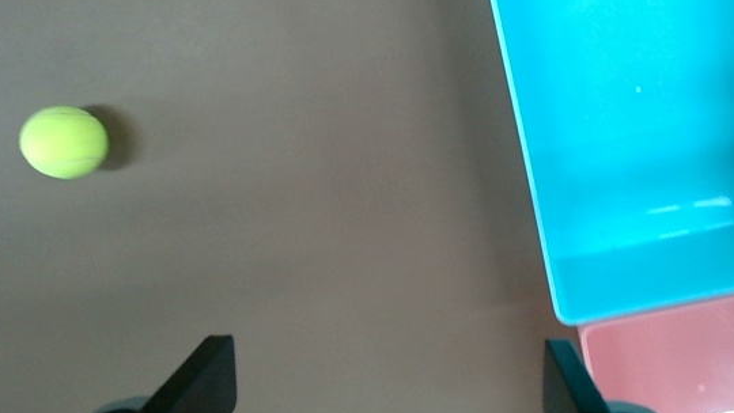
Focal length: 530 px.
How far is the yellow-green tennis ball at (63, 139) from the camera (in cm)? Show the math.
True size: about 6.7 cm
Edges: (63, 106), (63, 178)
Size in pixels = 178 - 106 = 72 px
Distance from the camera = focal length * true size / size in pixels = 530 * 6.7 / 72 = 49.3 cm
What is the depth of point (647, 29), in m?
0.47
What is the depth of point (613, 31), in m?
0.47
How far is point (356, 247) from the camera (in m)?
0.53
